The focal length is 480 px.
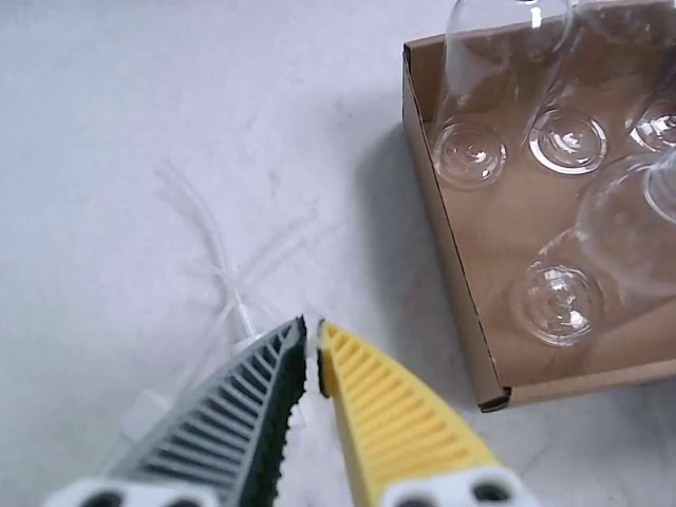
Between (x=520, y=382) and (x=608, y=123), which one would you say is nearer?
(x=520, y=382)

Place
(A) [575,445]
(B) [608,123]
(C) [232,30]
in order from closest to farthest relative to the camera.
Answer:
(A) [575,445]
(B) [608,123]
(C) [232,30]

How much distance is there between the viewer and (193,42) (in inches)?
12.01

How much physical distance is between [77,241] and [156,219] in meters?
0.043

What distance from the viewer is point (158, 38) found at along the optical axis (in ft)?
1.013

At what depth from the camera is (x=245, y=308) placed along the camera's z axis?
232 millimetres

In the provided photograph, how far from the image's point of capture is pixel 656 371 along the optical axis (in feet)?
0.503

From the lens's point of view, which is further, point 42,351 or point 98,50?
point 98,50

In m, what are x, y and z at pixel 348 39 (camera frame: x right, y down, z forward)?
(0.005, -0.133, 0.295)

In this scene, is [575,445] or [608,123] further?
[608,123]

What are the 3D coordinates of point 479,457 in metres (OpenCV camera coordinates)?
(0.025, 0.037, 0.086)

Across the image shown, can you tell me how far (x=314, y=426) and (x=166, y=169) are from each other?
0.162m

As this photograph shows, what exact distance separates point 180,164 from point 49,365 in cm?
12.2

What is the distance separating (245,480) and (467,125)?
21.1cm

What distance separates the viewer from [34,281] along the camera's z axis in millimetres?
248

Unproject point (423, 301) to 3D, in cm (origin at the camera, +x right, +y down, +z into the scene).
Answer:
(4.0, 2.2, 22.6)

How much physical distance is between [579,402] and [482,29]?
0.159 m

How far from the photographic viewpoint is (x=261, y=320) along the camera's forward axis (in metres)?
0.229

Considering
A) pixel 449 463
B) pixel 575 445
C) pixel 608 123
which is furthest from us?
pixel 608 123

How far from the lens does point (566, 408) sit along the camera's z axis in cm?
20.2

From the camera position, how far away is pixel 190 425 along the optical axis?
9.3cm

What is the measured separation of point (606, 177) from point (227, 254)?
0.625 ft

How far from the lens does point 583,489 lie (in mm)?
189
